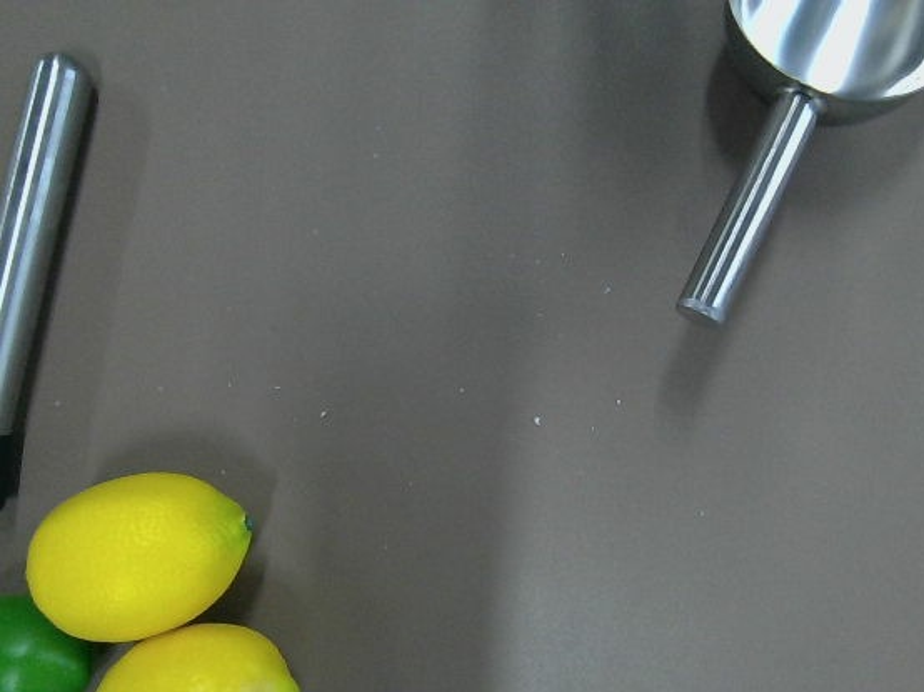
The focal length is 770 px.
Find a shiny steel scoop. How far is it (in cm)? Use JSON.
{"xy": [828, 59], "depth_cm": 31.0}
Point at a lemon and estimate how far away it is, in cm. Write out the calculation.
Location: (130, 557)
Edges: (113, 479), (163, 629)
Apparent size = sqrt((163 - 113)^2 + (629 - 479)^2) = 158 px
Actual size ≈ 6.4 cm
Depth = focal length * actual size / apparent size = 770 * 6.4 / 158 = 31.2 cm
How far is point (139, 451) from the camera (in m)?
0.356
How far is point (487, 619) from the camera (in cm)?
34.6
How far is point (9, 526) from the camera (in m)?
0.361
